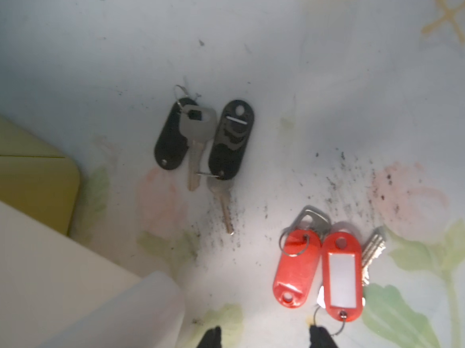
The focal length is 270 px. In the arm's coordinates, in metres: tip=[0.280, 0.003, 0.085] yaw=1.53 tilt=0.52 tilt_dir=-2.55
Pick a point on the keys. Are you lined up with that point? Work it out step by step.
Keys: at (343, 279)
Going straight down, the gripper lands at: (297, 269)
Offset right in the picture ≈ 0.025 m
Offset up in the picture ≈ -0.003 m
Picture right, in the arm's axes = (cos(yaw), sin(yaw)) = (cos(1.53), sin(1.53)) = (0.041, 0.999)
Picture up, in the arm's axes = (-sin(yaw), cos(yaw)) = (-0.999, 0.041)
Move = offset right · picture right + offset up · picture up = 0.025 · (0.041, 0.999) + (-0.003) · (-0.999, 0.041) = (0.004, 0.025) m
Target = tip + move = (0.280, 0.003) + (0.004, 0.025) = (0.284, 0.028) m
Length of the move = √(0.004² + 0.025²) = 0.025 m
Lined up (within 0.02 m)? 0.025 ≥ 0.02, so no
